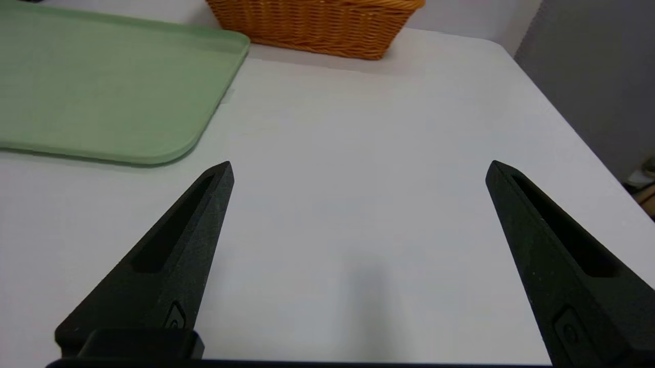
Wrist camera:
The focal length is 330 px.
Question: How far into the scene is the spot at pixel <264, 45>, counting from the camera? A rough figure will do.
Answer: approximately 0.45 metres

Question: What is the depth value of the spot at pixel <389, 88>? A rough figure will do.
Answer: approximately 0.41 metres

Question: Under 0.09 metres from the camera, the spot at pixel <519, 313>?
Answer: nope

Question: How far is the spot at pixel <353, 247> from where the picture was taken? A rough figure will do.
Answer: approximately 0.23 metres

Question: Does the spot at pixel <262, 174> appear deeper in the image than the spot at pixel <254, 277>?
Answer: yep

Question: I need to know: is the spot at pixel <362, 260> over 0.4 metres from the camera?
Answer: nope

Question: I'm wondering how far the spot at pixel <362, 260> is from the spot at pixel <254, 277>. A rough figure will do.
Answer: approximately 0.07 metres

